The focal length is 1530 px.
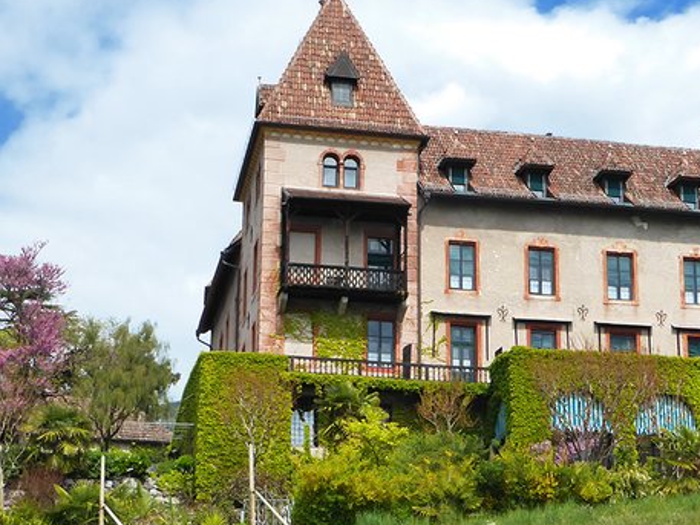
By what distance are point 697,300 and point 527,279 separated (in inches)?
235

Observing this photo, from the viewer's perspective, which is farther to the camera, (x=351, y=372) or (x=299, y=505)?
(x=351, y=372)

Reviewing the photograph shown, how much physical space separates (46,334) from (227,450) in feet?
56.2

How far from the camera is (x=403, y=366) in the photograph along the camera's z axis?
4575 cm

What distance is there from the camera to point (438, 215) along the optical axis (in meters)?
49.1

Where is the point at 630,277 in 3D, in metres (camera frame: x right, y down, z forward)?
(9.25, 0.51, 50.17)

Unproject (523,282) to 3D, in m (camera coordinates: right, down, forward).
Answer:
(5.58, 0.64, 49.15)

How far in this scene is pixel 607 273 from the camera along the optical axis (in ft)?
164

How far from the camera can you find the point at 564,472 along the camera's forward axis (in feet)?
123

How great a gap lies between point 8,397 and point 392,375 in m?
15.4

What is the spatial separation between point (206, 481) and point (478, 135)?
17.5 metres

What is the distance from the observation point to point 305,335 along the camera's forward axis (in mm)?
46130

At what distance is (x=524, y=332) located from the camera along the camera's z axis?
48723 mm

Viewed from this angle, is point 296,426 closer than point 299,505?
No

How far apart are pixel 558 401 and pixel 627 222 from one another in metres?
10.1

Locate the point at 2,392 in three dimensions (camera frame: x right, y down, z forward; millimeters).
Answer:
(-12166, 4557, 54051)

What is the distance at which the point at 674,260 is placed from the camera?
50484 millimetres

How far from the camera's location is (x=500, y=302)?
48744 mm

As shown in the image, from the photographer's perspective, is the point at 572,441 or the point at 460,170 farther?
the point at 460,170

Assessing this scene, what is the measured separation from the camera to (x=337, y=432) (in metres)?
43.6

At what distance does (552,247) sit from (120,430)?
2081 cm
